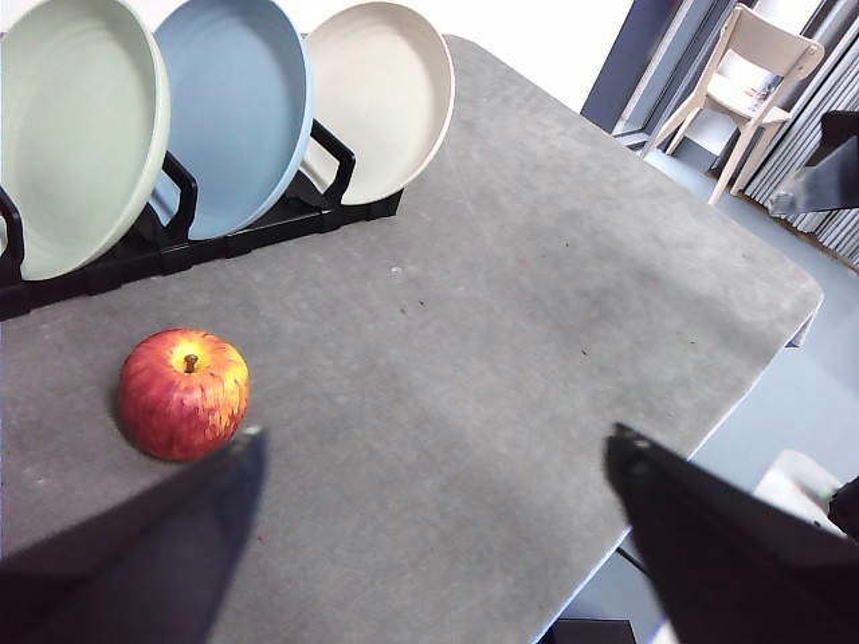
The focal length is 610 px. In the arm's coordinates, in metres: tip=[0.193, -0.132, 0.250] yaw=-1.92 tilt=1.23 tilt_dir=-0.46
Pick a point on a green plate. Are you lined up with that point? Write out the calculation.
Green plate: at (74, 134)
Spot straight below the gripper: below the image
Offset right in the image ≈ -0.226 m
Offset up in the image ≈ 0.333 m
Image right, in the arm's axes = (cos(yaw), sin(yaw)) = (cos(-1.92), sin(-1.92)) = (-0.342, -0.940)
Image up, in the arm's axes = (-sin(yaw), cos(yaw)) = (0.940, -0.342)
Move = offset right × image right + offset up × image up = -0.226 × (-0.342, -0.940) + 0.333 × (0.940, -0.342) = (0.390, 0.099) m
New position = tip + move = (0.193, -0.132) + (0.390, 0.099) = (0.583, -0.033) m
Distance to move = √(0.390² + 0.099²) = 0.402 m
Lined up (within 0.02 m)? 0.402 ≥ 0.02, so no
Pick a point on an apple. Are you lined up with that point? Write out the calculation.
Apple: at (183, 392)
Spot straight below the gripper: below the image
Offset right in the image ≈ -0.096 m
Offset up in the image ≈ 0.155 m
Image right, in the arm's axes = (cos(yaw), sin(yaw)) = (cos(-1.92), sin(-1.92)) = (-0.342, -0.940)
Image up, in the arm's axes = (-sin(yaw), cos(yaw)) = (0.940, -0.342)
Move = offset right × image right + offset up × image up = -0.096 × (-0.342, -0.940) + 0.155 × (0.940, -0.342) = (0.179, 0.037) m
New position = tip + move = (0.193, -0.132) + (0.179, 0.037) = (0.372, -0.095) m
Distance to move = √(0.179² + 0.037²) = 0.183 m
Lined up (within 0.02 m)? 0.183 ≥ 0.02, so no
